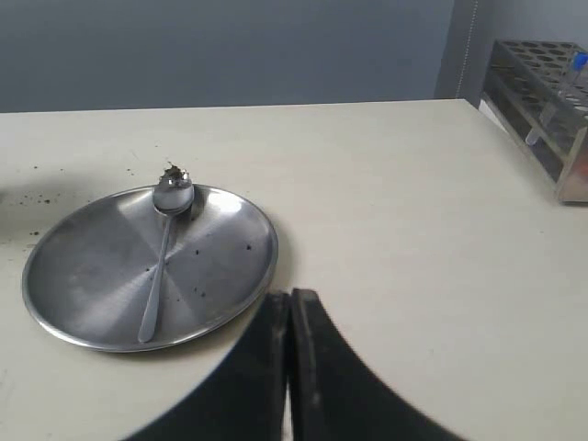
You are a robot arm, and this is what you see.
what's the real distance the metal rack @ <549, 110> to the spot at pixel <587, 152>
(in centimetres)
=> 8.4 centimetres
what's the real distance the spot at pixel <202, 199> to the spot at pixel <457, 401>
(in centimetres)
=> 28.1 centimetres
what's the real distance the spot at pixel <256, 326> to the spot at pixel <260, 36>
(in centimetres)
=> 87.9 centimetres
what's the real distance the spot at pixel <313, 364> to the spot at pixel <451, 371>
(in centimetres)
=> 26.5 centimetres
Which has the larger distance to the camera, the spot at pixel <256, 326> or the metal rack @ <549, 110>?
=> The metal rack @ <549, 110>
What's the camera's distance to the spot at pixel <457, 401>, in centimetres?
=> 29.1 centimetres
